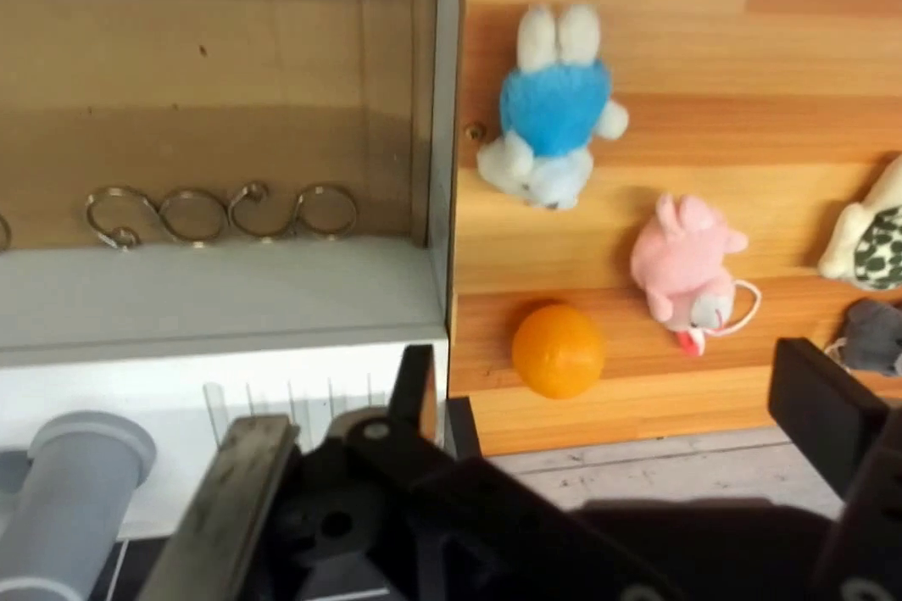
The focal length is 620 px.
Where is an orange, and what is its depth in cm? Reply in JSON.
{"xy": [556, 351], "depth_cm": 27.5}
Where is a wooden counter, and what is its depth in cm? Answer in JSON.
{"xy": [768, 68], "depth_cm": 24.8}
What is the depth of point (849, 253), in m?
0.291
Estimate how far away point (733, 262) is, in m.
0.301
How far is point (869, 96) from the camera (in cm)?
26.3
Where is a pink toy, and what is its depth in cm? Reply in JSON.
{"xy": [683, 253], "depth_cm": 26.8}
